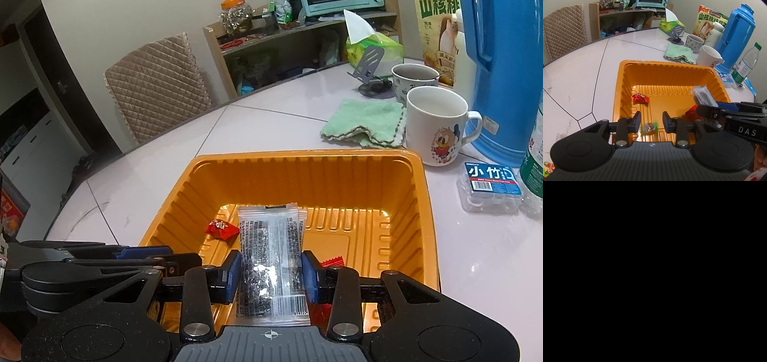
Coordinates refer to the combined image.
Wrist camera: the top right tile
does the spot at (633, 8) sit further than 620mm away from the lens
Yes
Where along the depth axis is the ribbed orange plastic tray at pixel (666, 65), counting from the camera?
Close to 254mm.
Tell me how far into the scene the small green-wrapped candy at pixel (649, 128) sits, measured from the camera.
The small green-wrapped candy at pixel (649, 128) sits about 197mm away.
